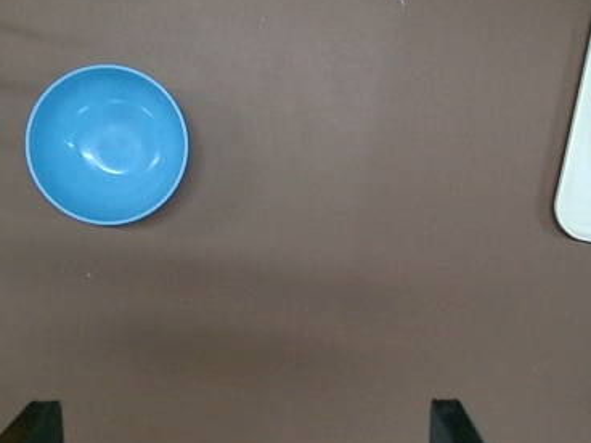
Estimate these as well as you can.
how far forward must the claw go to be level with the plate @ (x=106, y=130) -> around 40.3 cm
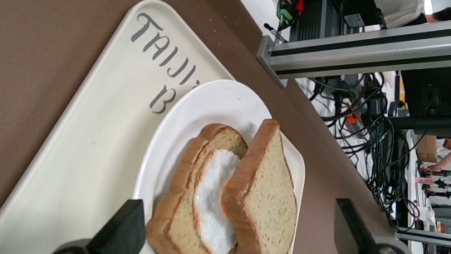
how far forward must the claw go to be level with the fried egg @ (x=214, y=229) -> around 10.5 cm
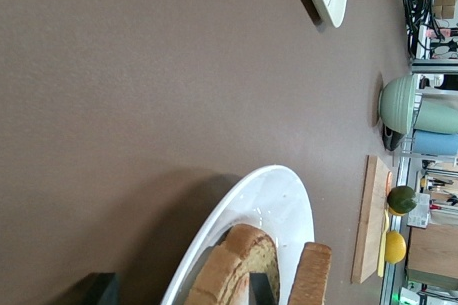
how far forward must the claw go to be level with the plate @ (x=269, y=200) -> around 8.1 cm
